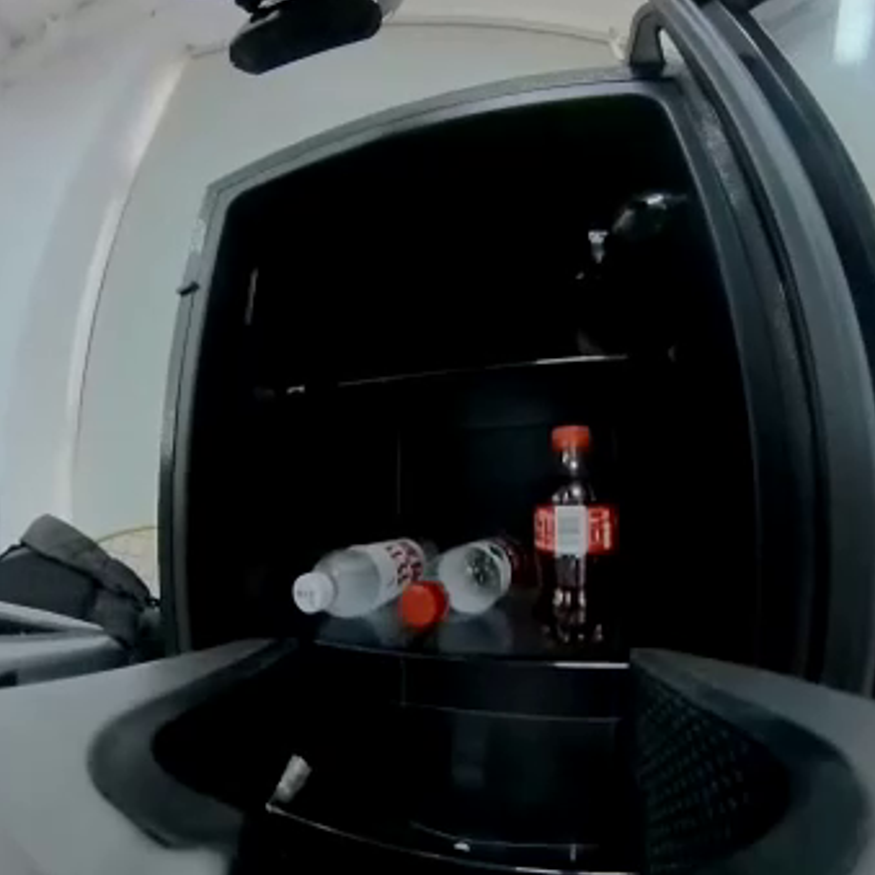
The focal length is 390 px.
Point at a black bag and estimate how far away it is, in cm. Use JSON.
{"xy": [107, 594], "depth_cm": 43.7}
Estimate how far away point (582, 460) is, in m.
0.283
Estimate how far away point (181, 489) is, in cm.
22.7
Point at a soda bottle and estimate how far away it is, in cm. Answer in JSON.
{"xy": [576, 530], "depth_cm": 26.2}
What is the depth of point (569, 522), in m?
0.264
